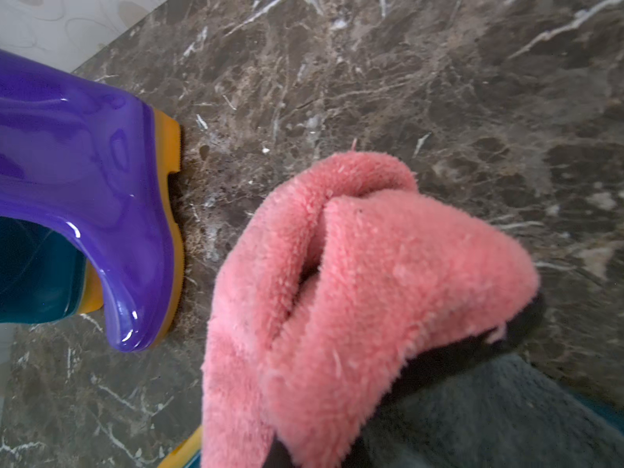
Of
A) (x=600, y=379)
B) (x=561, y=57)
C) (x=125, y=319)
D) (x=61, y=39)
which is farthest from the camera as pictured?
(x=61, y=39)

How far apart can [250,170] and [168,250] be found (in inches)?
4.41

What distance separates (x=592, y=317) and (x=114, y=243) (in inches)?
13.21

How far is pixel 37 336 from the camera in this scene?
1.422ft

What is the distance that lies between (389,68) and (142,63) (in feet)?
1.19

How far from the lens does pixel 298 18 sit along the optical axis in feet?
0.80

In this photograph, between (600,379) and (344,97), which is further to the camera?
(344,97)

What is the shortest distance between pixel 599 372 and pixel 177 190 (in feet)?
1.19

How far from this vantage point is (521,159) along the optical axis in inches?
5.91

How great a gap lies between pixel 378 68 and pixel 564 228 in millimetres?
157

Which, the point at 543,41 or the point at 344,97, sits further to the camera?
the point at 344,97

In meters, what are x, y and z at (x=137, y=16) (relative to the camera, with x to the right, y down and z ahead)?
(-0.282, -0.327, 0.426)

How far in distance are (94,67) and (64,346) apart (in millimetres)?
419

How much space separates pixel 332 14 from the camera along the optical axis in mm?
226

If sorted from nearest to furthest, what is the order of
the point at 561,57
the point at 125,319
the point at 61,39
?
the point at 561,57, the point at 125,319, the point at 61,39

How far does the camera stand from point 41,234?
12.19 inches

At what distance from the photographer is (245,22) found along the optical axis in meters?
0.28

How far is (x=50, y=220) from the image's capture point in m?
0.21

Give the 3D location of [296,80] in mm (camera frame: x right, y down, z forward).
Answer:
(-13, -129, 237)

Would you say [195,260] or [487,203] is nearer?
[487,203]

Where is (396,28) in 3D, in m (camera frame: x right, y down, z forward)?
(0.065, -0.146, 0.197)

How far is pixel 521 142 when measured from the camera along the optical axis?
0.15m

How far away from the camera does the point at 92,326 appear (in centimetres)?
35.7
